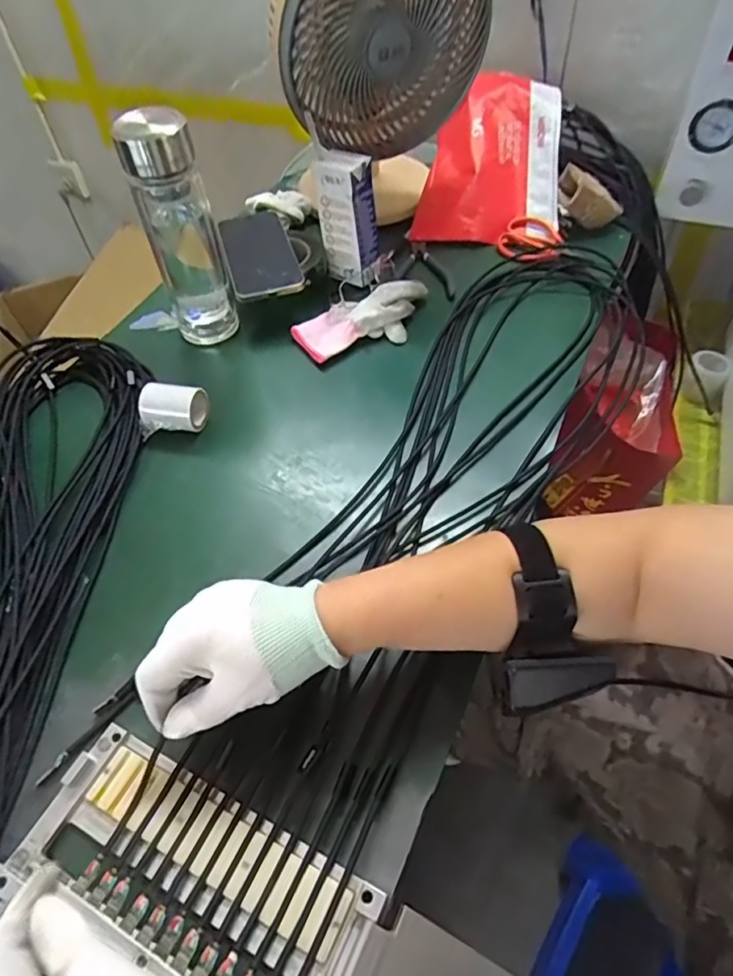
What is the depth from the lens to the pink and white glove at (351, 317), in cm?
61.6
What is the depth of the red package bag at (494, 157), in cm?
72.5
